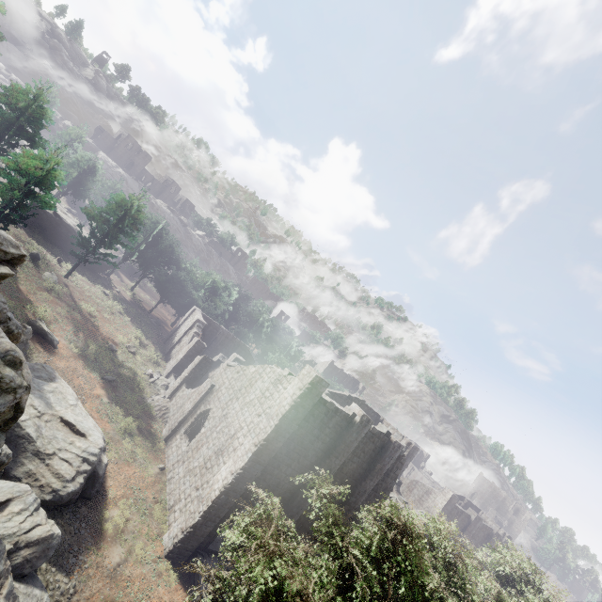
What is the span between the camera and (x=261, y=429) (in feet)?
57.2

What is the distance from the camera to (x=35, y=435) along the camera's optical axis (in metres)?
13.5

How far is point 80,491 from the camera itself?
567 inches

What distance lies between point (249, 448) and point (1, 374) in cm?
1400

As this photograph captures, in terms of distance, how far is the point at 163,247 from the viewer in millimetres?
47875

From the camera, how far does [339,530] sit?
9.12 metres

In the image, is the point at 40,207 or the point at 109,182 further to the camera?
the point at 109,182

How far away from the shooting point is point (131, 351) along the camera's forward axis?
102 feet

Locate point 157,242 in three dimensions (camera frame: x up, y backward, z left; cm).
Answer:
(922, -4722, 2250)

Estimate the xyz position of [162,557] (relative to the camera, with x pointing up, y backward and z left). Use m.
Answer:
(-13.62, -15.99, 7.37)

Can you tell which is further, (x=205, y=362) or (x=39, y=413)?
(x=205, y=362)

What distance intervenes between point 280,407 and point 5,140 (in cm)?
3424

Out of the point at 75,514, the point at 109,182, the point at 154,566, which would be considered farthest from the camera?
the point at 109,182

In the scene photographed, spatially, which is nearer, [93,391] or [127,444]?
[127,444]

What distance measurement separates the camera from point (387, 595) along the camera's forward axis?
853 cm

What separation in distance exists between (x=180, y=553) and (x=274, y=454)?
7129mm

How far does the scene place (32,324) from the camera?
21109 millimetres

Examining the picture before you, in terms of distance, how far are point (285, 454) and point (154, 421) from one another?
13.7 metres

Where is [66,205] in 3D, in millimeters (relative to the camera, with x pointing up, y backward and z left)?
(18407, -58031, 45246)

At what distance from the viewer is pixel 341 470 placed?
20500 mm

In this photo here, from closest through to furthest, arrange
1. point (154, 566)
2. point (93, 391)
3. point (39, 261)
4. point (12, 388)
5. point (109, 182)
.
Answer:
point (12, 388), point (154, 566), point (93, 391), point (39, 261), point (109, 182)

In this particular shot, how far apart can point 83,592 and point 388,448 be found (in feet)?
57.9

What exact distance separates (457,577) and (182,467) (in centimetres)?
1689
